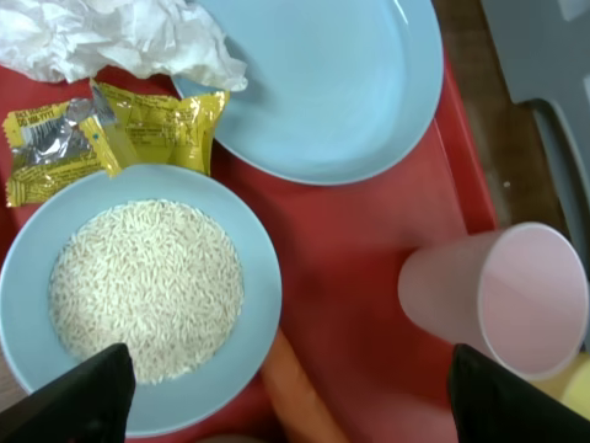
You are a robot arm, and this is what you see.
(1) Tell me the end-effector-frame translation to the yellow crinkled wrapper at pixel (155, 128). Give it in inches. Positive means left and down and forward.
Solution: (+2.7, -1.1, +4.9)
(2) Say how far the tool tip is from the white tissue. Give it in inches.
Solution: 7.1
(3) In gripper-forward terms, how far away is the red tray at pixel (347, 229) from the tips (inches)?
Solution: 6.3
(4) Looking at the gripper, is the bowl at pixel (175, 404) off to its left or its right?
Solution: left
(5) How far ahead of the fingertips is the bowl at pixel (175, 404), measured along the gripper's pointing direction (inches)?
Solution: 2.4
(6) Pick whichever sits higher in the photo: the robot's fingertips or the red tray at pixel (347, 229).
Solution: the red tray at pixel (347, 229)
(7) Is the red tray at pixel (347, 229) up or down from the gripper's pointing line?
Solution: down
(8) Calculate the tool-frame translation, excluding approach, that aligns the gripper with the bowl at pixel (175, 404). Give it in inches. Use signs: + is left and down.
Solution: (+2.2, +3.5)
